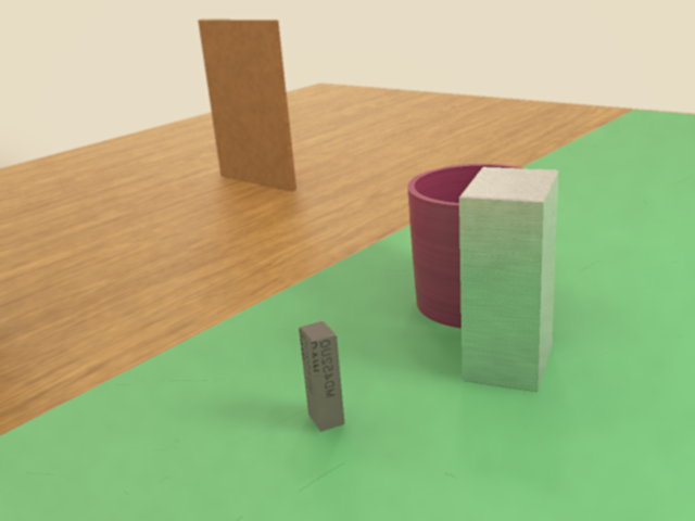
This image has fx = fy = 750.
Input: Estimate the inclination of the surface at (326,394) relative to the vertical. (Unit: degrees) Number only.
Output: 0
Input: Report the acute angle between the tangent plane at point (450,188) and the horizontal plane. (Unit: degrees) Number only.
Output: 89
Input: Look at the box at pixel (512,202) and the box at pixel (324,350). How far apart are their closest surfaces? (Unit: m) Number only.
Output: 0.08
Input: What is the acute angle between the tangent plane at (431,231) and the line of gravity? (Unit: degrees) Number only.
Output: 1
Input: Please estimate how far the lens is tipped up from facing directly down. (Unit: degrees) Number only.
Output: 67
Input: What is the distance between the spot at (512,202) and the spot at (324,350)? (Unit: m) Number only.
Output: 0.12
